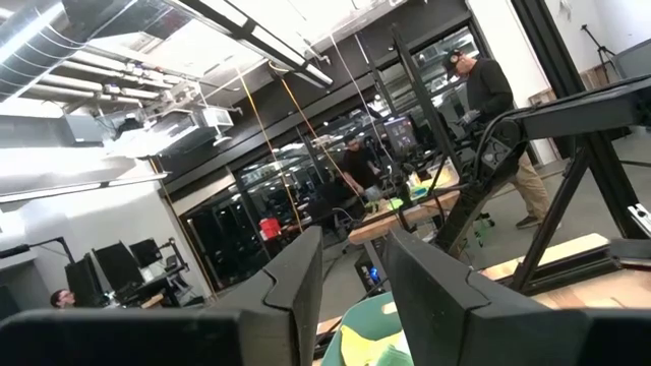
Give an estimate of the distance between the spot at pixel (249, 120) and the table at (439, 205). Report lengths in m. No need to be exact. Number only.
3.86
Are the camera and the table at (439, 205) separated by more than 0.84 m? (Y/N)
Y
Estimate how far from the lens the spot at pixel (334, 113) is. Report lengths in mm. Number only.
4773
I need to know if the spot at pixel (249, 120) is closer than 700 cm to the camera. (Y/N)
Y
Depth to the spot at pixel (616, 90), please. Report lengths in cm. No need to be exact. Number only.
36
